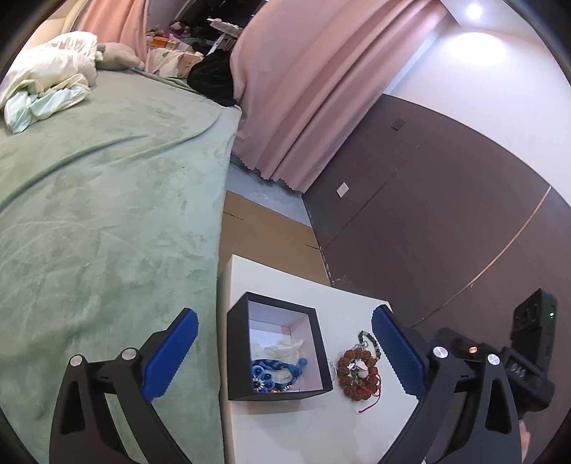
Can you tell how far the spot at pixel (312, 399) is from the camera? About 247 millimetres.
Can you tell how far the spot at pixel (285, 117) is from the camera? About 1376 millimetres.
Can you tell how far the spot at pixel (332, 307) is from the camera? About 415 millimetres.
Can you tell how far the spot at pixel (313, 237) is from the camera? About 1571 millimetres.
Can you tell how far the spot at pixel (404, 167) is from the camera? About 1048 millimetres.
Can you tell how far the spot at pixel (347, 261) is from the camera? About 1232 millimetres.
